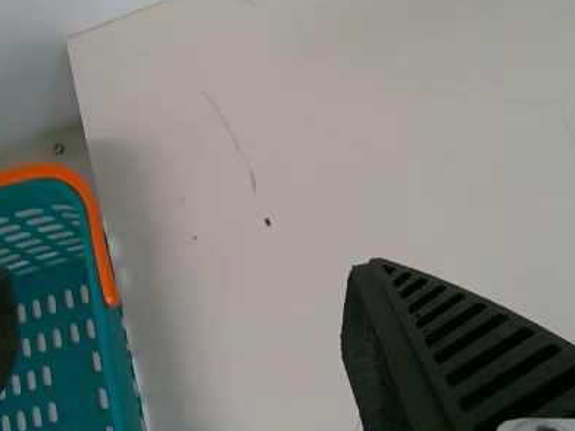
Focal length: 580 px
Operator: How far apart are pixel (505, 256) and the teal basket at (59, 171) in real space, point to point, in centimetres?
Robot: Approximately 33.1 centimetres.
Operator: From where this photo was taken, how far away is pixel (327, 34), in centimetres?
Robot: About 48.5 centimetres.
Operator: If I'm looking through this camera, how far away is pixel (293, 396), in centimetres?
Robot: Estimated at 40.8 centimetres.
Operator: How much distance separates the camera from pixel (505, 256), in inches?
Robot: 16.6 inches or so.
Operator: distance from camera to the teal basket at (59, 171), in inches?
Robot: 16.6 inches.
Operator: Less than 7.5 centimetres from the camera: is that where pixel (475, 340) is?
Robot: No.
